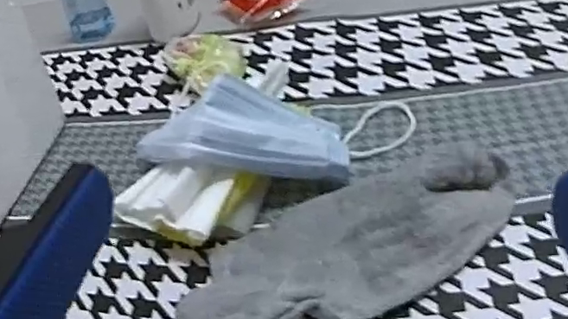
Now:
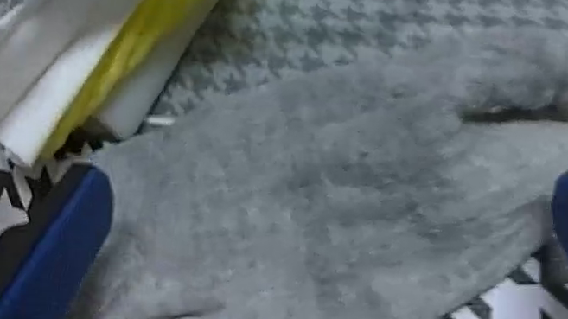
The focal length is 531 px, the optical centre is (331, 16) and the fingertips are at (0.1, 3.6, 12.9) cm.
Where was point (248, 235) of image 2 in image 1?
[328, 265]
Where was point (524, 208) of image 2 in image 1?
[468, 227]
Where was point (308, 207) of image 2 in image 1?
[357, 247]
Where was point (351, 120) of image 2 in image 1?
[373, 202]
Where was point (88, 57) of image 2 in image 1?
[218, 194]
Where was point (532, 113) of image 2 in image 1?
[464, 186]
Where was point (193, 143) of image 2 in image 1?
[290, 228]
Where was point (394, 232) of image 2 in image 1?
[403, 247]
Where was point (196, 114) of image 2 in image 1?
[288, 214]
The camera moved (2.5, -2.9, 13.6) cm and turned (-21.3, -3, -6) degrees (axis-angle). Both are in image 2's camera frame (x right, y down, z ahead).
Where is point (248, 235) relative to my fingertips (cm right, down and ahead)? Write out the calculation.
In image 1: (328, 265)
Lens distortion: too large to triangulate
Estimated depth ≈ 12.5 cm
Right of the camera ≈ -2.1 cm
Down from the camera ≈ 5.5 cm
Offset = (right, down, depth) - fingertips = (-2.1, 5.5, 12.5) - (0.1, 3.6, 12.9) = (-2.2, 1.9, -0.4) cm
Is that point where the fingertips would close? maybe
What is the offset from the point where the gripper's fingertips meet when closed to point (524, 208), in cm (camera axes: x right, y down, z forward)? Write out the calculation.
In image 1: (468, 227)
Lens distortion: too large to triangulate
Estimated depth ≈ 11.5 cm
Right of the camera ≈ 4.6 cm
Down from the camera ≈ 4.6 cm
Offset = (right, down, depth) - fingertips = (4.6, 4.6, 11.5) - (0.1, 3.6, 12.9) = (4.5, 1.0, -1.4) cm
Is that point where the fingertips would close? maybe
